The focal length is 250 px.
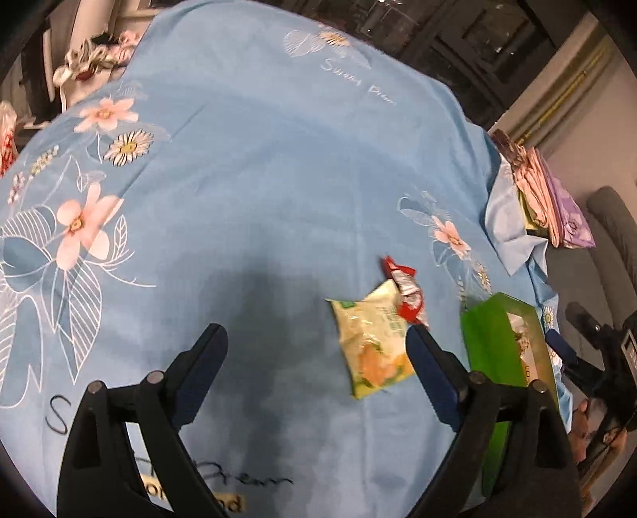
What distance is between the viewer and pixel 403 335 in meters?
0.210

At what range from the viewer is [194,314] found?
0.510ft

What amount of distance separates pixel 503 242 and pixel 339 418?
62.9 cm

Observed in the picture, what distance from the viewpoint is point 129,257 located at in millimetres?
149

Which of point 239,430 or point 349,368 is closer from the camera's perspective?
point 239,430

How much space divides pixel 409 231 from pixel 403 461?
301mm

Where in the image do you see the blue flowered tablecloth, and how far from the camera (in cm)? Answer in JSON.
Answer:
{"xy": [247, 191], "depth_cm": 24.1}

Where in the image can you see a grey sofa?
[613,235]

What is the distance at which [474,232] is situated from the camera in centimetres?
50.9

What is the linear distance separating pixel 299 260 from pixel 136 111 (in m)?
0.320

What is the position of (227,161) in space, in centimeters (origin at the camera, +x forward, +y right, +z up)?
(25.0, -10.6, 11.5)

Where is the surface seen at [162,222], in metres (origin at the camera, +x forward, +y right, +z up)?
(0.178, -0.135, 0.034)

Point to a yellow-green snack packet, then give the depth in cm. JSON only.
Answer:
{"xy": [372, 342], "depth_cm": 19.1}

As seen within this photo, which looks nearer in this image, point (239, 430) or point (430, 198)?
point (239, 430)

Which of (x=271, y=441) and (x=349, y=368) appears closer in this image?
(x=271, y=441)

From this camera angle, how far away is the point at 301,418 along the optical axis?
148 mm

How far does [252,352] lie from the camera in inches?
6.34

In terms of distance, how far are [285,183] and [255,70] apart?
0.284 meters

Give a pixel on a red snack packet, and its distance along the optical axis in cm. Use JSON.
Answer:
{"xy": [405, 293], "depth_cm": 23.7}

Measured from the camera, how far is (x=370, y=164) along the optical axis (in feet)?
1.347

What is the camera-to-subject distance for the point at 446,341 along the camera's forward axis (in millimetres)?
256

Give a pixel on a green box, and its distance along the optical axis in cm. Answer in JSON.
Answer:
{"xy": [483, 342], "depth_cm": 24.6}
